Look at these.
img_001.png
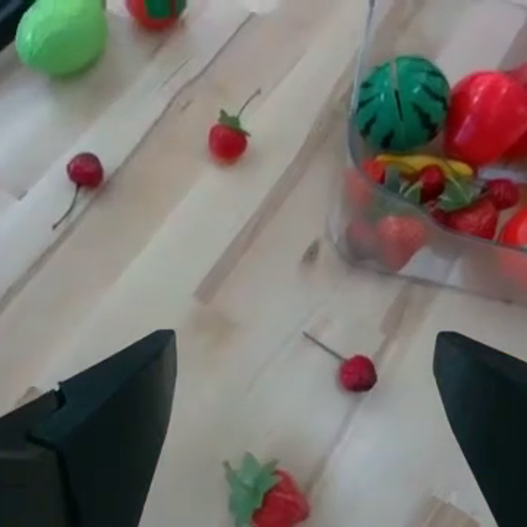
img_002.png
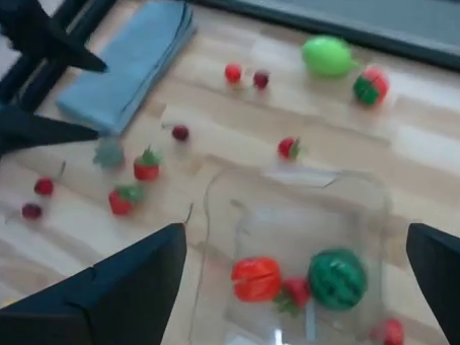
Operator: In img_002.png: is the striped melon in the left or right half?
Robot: Right
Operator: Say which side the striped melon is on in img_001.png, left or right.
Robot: Right
